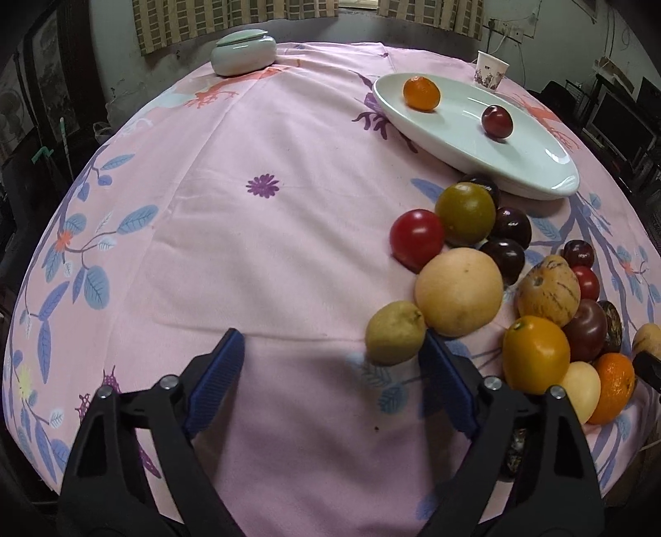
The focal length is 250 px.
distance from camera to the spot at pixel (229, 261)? roughly 139 millimeters
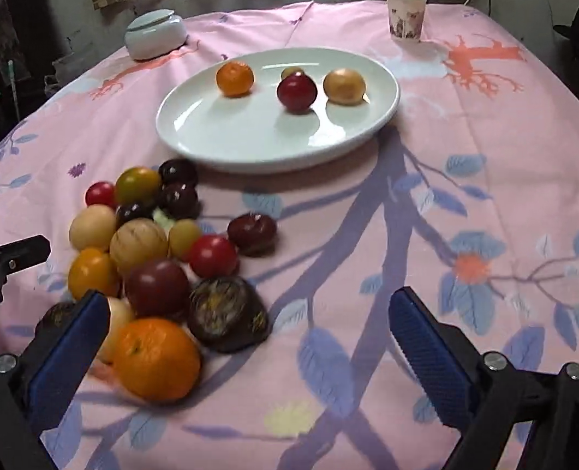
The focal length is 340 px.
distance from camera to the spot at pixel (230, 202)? roughly 266 millimeters
